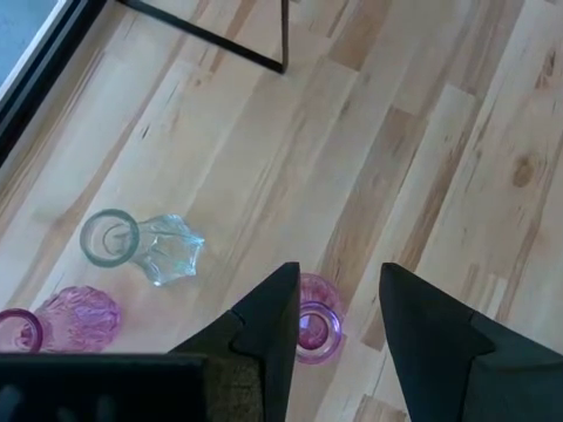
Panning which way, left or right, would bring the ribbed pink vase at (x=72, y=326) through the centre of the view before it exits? left
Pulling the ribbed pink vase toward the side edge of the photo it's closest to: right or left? left
